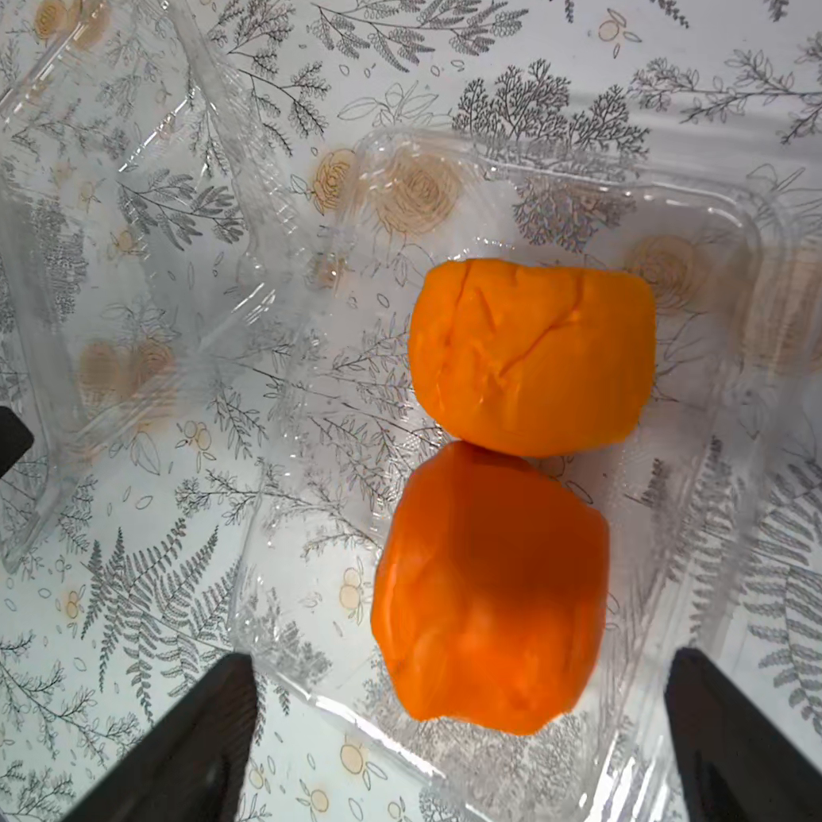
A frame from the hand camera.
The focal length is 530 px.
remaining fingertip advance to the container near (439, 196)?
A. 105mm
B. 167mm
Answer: B
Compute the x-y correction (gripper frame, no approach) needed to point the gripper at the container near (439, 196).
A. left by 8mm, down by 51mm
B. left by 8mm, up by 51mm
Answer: B
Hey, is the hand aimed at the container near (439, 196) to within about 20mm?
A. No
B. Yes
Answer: A
